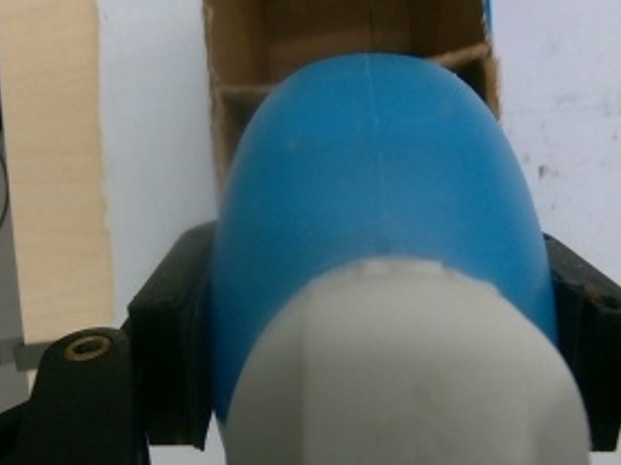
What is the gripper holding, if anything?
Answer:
A blue and white rounded object
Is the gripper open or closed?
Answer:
The gripper is partly open, with its jaws closed around an object.
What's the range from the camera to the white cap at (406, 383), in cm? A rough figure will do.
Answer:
5 centimetres.
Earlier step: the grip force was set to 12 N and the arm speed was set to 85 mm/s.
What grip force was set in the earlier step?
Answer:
The grip force was set to 12 N.
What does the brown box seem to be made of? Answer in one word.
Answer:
Cardboard
